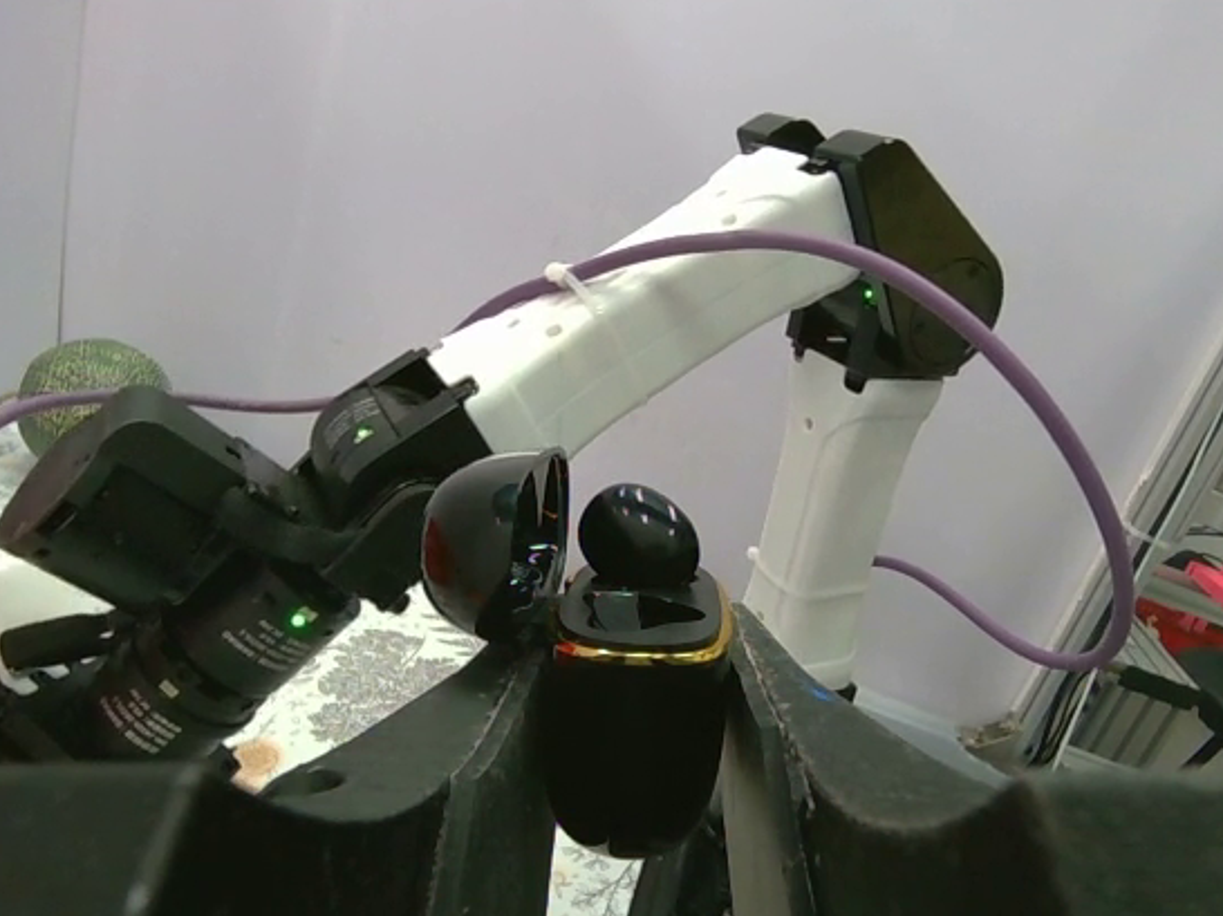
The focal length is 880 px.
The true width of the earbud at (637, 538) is 1.8 centimetres.
